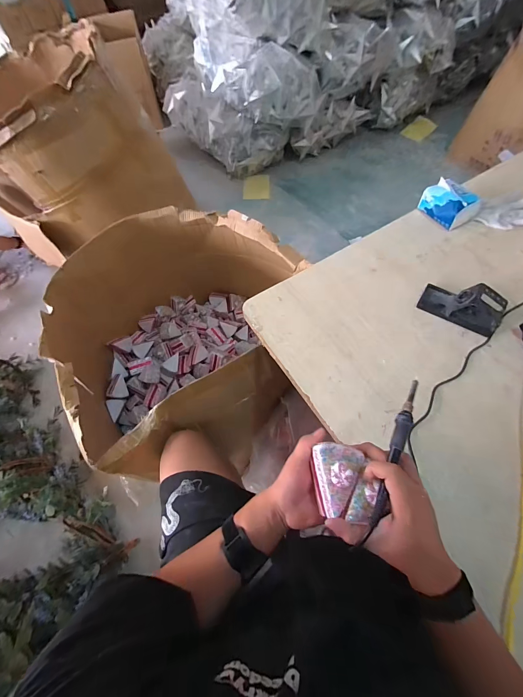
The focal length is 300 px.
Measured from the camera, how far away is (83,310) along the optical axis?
1.021 metres

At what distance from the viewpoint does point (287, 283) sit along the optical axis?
0.767 metres

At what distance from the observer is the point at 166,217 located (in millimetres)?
1063

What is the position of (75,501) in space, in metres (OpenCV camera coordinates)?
(-0.677, 0.557, 1.089)

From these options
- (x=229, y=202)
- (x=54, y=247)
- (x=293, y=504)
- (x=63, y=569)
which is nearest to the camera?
(x=293, y=504)

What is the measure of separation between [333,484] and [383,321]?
455 mm

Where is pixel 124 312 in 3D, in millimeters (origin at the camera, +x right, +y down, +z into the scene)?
(-539, -140, 1176)

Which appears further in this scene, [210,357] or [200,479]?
[210,357]

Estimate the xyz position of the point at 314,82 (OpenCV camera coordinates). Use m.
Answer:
(0.319, -1.614, 1.810)

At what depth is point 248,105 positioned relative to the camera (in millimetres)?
1810

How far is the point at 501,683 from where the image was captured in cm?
31.5

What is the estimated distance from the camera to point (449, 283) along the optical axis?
71.4 cm

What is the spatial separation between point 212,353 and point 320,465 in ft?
2.882

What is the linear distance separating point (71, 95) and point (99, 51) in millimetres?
203

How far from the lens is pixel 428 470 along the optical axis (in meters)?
0.545

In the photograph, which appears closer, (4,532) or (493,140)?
(4,532)

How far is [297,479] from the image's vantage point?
39.8cm

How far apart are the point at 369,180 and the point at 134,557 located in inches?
95.40

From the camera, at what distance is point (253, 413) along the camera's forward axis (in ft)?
2.954

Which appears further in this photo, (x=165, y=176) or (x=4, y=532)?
(x=165, y=176)

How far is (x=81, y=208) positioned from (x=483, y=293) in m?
1.441

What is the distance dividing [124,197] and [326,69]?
1525 mm

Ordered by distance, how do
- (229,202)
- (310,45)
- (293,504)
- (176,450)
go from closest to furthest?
(293,504)
(176,450)
(310,45)
(229,202)
